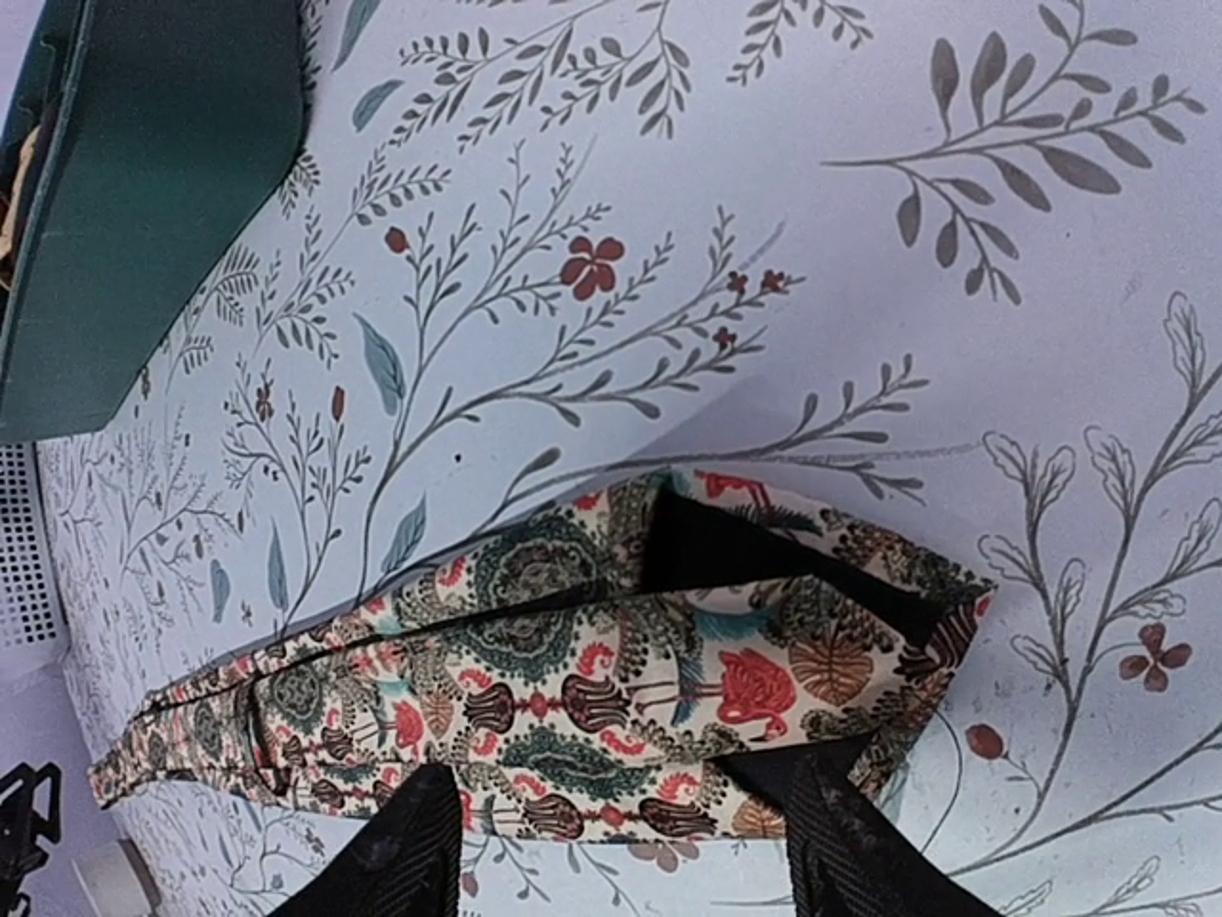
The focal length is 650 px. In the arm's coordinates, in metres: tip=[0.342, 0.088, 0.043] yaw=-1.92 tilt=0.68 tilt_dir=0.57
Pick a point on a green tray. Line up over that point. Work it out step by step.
Green tray: at (167, 104)
Spot straight below the gripper: (677, 740)
Offset right in the picture ≈ -0.126 m
Offset up in the picture ≈ 0.151 m
Picture right, in the arm's axes = (cos(yaw), sin(yaw)) = (cos(-1.92), sin(-1.92)) = (-0.342, -0.940)
Picture up, in the arm's axes = (-sin(yaw), cos(yaw)) = (0.940, -0.342)
Move = offset right · picture right + offset up · picture up = -0.126 · (-0.342, -0.940) + 0.151 · (0.940, -0.342) = (0.185, 0.067) m
Target = tip + move = (0.342, 0.088) + (0.185, 0.067) = (0.527, 0.155) m
Length of the move = √(0.185² + 0.067²) = 0.197 m
Lined up before the move (within 0.02 m)? 0.197 ≥ 0.02, so no
